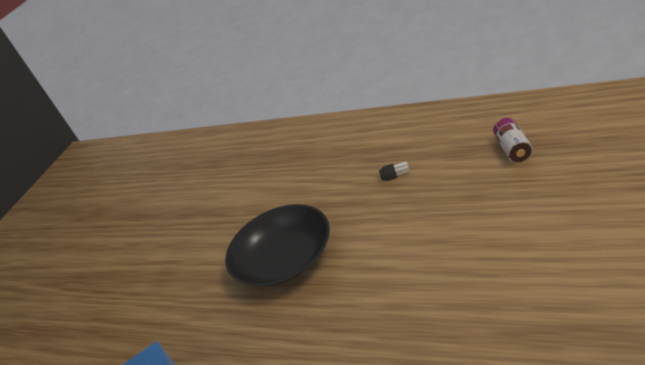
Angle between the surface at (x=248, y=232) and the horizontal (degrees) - 52 deg
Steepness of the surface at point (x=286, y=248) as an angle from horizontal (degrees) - 0 deg
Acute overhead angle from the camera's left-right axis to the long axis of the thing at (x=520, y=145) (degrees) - 84 deg
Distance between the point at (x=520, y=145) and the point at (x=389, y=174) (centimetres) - 14 centimeters
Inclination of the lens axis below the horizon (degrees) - 35 deg
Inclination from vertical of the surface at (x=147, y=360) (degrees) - 90 deg
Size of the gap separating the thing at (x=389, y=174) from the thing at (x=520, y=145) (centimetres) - 10 centimeters
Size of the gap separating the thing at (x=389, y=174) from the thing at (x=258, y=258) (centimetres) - 8 centimeters
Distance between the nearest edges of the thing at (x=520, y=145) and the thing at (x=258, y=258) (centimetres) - 20 centimeters
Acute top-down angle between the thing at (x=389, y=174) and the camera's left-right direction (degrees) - 5 deg
